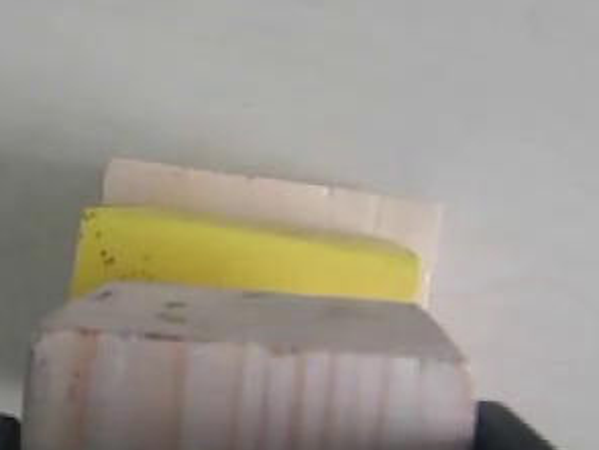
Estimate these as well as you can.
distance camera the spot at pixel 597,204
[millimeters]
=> Approximately 308 millimeters.
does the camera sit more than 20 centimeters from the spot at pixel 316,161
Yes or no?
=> Yes
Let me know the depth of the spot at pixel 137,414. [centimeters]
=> 10 centimeters or so.
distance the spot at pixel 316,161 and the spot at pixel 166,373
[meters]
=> Around 0.21 meters, point to point.
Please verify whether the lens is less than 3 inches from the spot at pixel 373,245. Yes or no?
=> No
